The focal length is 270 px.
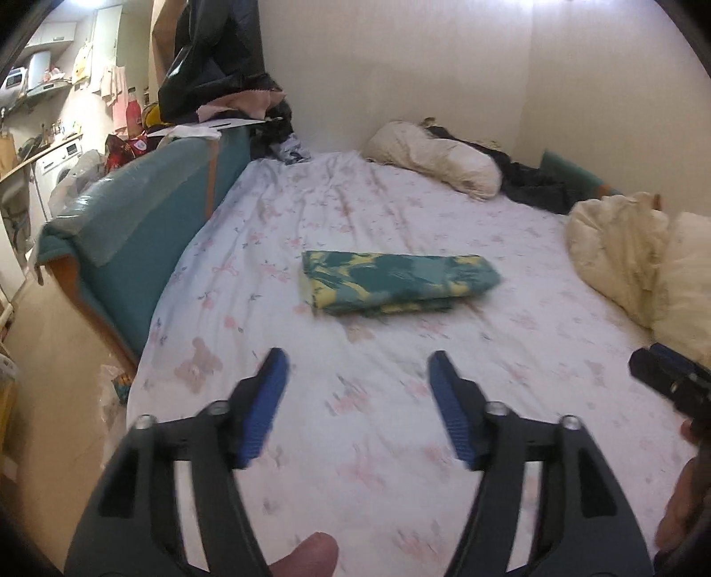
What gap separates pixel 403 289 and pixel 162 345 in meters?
0.330

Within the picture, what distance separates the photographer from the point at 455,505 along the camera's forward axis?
19.7cm

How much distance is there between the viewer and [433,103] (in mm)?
1123

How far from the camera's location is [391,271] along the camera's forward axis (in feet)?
1.324

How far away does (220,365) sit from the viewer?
0.287m

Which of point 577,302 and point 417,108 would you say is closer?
point 577,302

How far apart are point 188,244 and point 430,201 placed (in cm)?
64.8

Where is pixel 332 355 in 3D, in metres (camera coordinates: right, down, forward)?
(-0.029, 0.087, 0.329)

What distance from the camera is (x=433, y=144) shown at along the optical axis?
97.9 cm

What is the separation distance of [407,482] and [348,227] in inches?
19.44

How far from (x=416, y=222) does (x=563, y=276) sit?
39.6 cm

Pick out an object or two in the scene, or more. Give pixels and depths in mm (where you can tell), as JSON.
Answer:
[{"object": "green-and-yellow patterned pants", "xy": [398, 284], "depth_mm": 383}, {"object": "bed", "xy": [511, 355], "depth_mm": 348}, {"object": "crumpled cream duvet", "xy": [622, 253]}, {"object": "cream pillow", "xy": [438, 162], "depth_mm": 923}]

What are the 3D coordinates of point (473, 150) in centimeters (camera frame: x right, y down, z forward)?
(46.4, -53.5, 92.3)

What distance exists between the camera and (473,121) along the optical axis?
1.206 metres

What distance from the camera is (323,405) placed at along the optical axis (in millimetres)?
280

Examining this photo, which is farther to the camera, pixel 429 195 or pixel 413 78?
pixel 413 78

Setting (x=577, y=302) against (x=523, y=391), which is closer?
(x=523, y=391)

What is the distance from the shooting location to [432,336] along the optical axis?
1.208 ft
